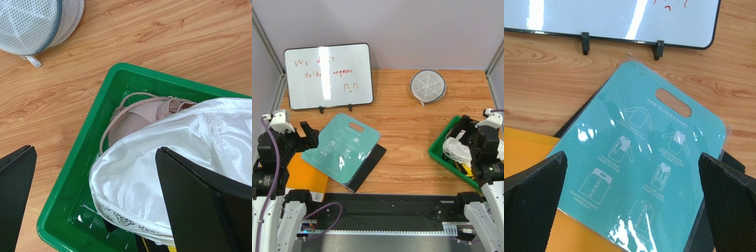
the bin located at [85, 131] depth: 290 millimetres.
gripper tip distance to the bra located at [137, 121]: 131 millimetres.
